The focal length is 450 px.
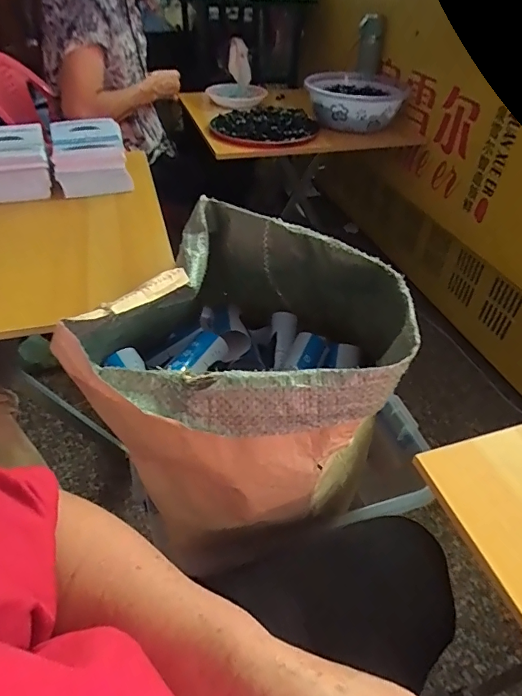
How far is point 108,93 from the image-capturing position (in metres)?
1.097

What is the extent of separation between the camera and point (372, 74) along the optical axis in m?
1.481

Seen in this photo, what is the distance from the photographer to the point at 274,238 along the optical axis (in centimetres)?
51.6

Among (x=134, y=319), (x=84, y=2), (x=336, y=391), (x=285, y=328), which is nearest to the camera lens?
(x=336, y=391)

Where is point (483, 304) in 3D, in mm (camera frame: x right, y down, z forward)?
(654, -129, 1309)

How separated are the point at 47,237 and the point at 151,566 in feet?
2.202

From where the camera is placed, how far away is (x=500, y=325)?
1259 mm

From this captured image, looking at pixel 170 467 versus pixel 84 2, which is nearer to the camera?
pixel 170 467

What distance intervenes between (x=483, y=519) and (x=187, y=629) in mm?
258

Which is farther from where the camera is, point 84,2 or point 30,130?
point 84,2

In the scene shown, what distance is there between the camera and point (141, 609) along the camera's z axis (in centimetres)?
22.6

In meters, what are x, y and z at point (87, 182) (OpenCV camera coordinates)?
(-0.325, -0.311, 0.838)

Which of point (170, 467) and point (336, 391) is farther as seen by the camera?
point (170, 467)

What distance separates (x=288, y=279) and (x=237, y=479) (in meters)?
0.269

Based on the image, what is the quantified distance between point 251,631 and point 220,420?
0.558 feet

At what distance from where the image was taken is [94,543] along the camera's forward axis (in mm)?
258

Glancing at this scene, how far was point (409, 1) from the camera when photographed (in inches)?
50.93

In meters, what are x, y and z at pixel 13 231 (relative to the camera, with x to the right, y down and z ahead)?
(-0.407, -0.192, 0.736)

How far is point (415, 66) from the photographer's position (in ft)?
4.300

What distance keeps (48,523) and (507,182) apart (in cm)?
117.8

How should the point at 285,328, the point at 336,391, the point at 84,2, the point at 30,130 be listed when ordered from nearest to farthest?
the point at 336,391
the point at 285,328
the point at 30,130
the point at 84,2

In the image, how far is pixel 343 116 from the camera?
1.257m

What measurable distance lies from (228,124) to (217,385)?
3.628ft
